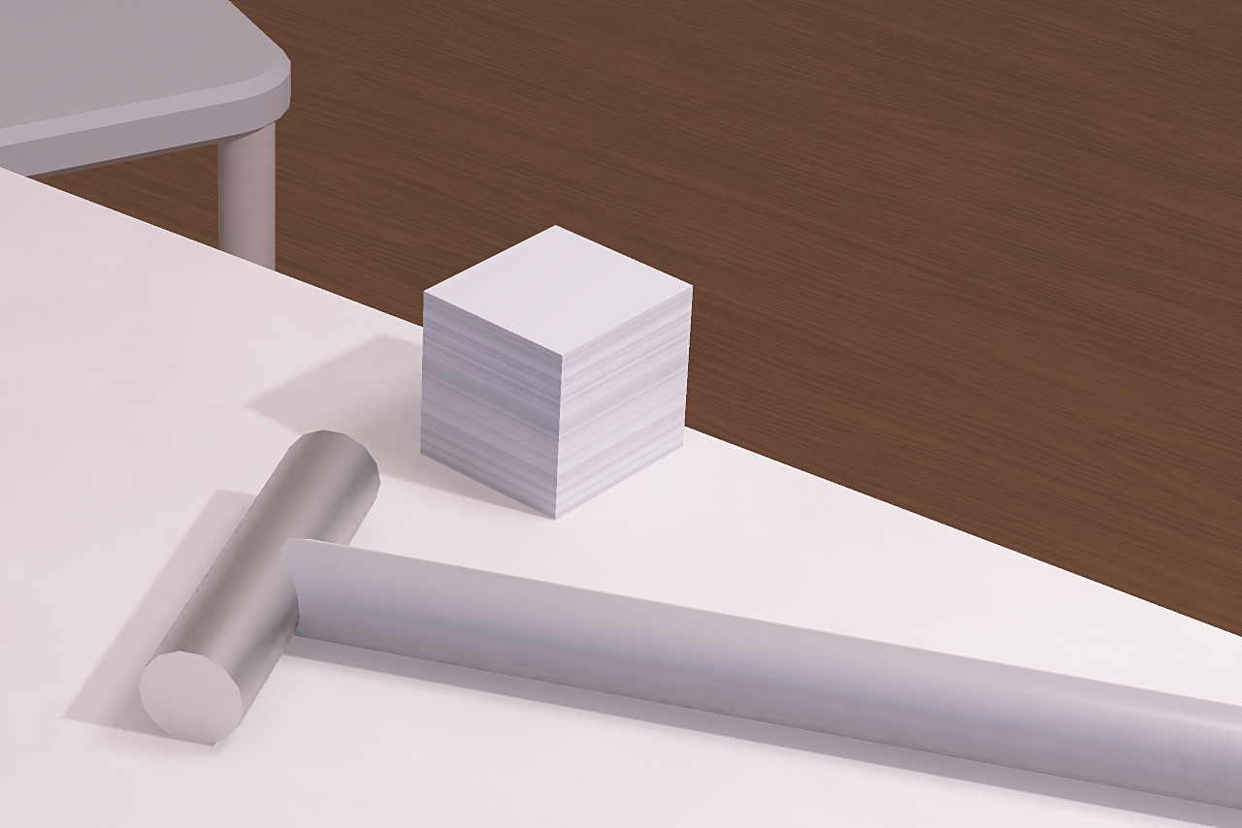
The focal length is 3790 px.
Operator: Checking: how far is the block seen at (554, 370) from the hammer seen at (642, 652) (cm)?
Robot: Going straight from the block seen at (554, 370) to the hammer seen at (642, 652) covers 9.9 centimeters.
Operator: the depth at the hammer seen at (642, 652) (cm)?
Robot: Seen from the camera, the hammer seen at (642, 652) lies at a depth of 93.5 centimeters.
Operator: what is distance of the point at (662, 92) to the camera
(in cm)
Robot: By my estimate, the point at (662, 92) is 288.9 centimeters from the camera.
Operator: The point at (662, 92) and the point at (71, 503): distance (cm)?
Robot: A string stretched from the point at (662, 92) to the point at (71, 503) would measure 189.7 centimeters.
